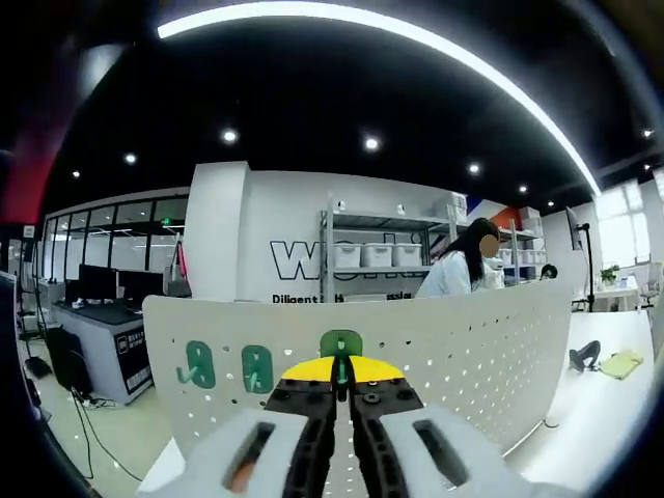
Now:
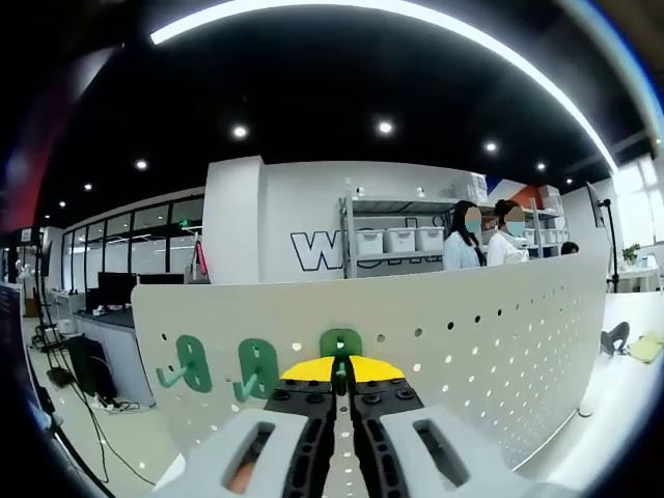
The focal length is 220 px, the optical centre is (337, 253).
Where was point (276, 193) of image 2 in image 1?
[259, 200]
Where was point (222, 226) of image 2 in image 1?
[204, 229]
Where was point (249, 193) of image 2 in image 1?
[233, 198]
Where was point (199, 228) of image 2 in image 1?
[181, 228]
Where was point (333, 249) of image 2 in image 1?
[311, 260]
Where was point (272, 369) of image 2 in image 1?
[267, 371]
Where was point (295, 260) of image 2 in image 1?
[273, 268]
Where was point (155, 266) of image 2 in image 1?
[134, 262]
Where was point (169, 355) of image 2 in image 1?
[178, 357]
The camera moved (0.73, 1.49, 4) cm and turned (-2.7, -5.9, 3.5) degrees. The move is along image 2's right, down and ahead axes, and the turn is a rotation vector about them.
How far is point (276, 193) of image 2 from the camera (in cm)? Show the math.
Match in image 1: (259, 200)
Lens distortion: small
With the camera's turn undone = (259, 200) rotated by (2.7, 5.9, -3.5) degrees = (280, 195)
Disparity in x = 280 - 276 = 4 px, too small to triangulate
Depth ~ 257.3 cm
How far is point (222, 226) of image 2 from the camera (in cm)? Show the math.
Match in image 1: (204, 229)
Lens distortion: too large to triangulate
Depth ~ 220.7 cm
